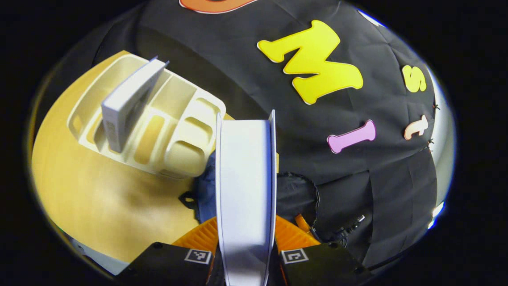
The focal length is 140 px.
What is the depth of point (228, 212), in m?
0.087
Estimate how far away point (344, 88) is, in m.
0.369
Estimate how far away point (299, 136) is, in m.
0.662
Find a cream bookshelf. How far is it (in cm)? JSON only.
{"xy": [177, 126], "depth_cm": 28.4}
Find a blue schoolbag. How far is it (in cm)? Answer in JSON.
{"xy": [206, 193], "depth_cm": 43.6}
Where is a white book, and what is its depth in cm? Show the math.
Location: (244, 189)
Opposite edges: (215, 200), (276, 200)
Span in pixels = 276 - 215 = 61 px
True span: about 4.0 cm
Depth = focal length * true span / span in pixels = 140 * 4.0 / 61 = 9.2 cm
